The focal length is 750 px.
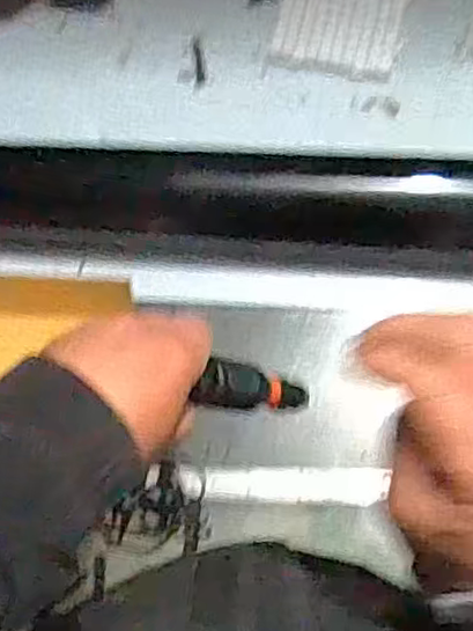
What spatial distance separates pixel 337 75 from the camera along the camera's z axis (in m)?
0.903

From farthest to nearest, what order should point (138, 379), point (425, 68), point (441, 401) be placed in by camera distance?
point (425, 68)
point (138, 379)
point (441, 401)

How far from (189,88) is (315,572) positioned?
2.152ft

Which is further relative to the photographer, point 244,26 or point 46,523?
point 244,26

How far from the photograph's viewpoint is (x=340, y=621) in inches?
13.99

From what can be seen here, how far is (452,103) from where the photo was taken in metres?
0.887

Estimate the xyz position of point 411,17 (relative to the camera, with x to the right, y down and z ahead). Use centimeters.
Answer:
(20.3, -34.4, 91.1)

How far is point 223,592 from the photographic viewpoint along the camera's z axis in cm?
39.1

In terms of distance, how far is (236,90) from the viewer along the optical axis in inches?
35.95

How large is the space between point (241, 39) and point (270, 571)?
27.17 inches

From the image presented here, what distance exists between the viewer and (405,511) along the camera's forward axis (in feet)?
1.013

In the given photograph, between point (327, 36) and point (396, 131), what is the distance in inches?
5.47

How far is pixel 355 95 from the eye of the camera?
89.8 centimetres

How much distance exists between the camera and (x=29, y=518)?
30.9 cm

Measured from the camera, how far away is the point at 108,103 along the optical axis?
929 millimetres

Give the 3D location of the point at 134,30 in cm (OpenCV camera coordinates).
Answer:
(-12.4, -34.4, 93.7)

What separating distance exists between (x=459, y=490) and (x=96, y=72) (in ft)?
2.562

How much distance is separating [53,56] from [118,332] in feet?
2.250

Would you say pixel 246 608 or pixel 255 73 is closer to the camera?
pixel 246 608

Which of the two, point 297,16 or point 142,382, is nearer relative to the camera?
point 142,382

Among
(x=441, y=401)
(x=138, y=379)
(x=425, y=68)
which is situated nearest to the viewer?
(x=441, y=401)

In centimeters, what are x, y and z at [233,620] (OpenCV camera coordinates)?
(-0.2, 14.9, 35.9)

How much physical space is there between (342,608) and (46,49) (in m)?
0.804
